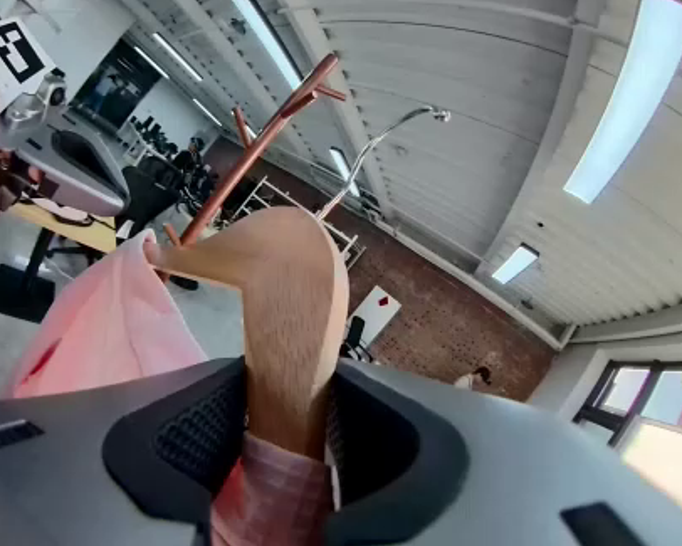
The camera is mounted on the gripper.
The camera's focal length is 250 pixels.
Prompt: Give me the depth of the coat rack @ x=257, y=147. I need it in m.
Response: approximately 0.486 metres

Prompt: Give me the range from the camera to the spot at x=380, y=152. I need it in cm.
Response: approximately 306.5 centimetres

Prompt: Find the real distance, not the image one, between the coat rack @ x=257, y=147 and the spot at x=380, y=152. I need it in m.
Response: approximately 2.964 metres

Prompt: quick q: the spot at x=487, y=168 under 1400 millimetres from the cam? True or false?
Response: false

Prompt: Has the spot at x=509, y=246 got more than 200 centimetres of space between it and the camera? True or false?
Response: true

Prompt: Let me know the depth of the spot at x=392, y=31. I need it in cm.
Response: approximately 131.8 centimetres

